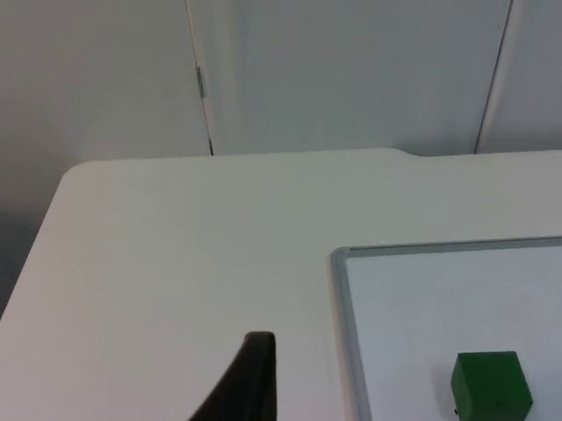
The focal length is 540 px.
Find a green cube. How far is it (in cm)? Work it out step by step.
Pixel: (491, 382)
Edge pixels: (451, 385), (528, 385)
Size in pixels = 528 - 451 = 77 px
True size: about 6.5 cm
Distance from the camera = focal length * true size / size in pixels = 540 * 6.5 / 77 = 45.6 cm
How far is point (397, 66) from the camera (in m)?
0.709
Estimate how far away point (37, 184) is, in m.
0.815
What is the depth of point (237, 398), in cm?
8.8
